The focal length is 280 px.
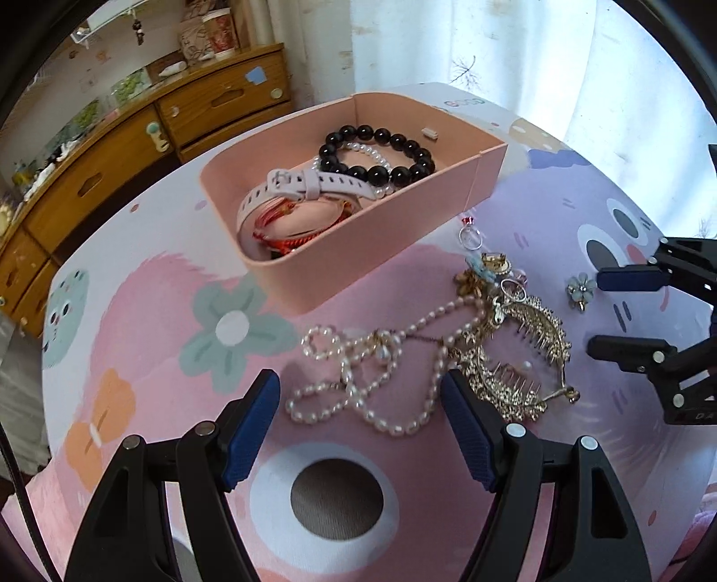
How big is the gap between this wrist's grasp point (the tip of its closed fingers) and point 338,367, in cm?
1.0

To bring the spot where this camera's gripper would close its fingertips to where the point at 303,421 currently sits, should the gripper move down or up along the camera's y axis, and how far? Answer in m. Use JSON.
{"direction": "down", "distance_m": 0.019}

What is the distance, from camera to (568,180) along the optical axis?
201mm

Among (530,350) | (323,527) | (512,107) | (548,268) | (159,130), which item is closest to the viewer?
(323,527)

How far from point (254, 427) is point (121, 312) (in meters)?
0.161

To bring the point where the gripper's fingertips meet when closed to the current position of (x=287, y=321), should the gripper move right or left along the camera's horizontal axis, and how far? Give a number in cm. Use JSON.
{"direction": "left", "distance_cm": 3.7}

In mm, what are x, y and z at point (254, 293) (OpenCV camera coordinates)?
(-59, -6, 152)

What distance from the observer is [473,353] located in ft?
0.404

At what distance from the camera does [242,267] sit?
0.161 metres

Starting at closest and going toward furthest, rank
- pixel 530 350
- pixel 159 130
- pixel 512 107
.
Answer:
1. pixel 530 350
2. pixel 512 107
3. pixel 159 130

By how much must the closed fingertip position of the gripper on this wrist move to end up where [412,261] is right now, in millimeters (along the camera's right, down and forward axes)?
(33, -60, 26)

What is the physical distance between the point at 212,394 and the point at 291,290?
0.070 m

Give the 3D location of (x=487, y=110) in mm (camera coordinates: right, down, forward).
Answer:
(179, -265, 278)

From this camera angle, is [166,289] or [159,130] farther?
[159,130]

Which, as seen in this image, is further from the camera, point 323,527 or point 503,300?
point 503,300

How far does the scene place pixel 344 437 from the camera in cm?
11.3

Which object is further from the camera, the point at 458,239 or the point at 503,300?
the point at 458,239

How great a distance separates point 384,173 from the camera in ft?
0.558

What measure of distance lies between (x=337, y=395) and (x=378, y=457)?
3.5 centimetres

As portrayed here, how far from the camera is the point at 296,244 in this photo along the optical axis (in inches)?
5.59

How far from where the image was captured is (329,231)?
0.109 meters

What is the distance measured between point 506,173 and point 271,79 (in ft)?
2.149

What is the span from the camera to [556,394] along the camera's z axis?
0.362 feet

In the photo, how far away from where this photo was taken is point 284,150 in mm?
189

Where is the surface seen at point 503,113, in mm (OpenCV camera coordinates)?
(207, -270, 278)

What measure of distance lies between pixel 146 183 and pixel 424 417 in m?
0.789

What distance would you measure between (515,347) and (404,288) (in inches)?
2.71
